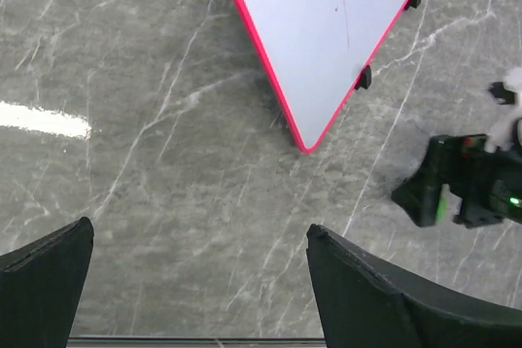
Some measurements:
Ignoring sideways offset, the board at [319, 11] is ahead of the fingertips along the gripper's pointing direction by 27.1 cm.
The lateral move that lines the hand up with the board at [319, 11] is 10.1 cm to the right.
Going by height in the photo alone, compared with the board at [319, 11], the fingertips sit lower.
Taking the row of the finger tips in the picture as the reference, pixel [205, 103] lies above it.
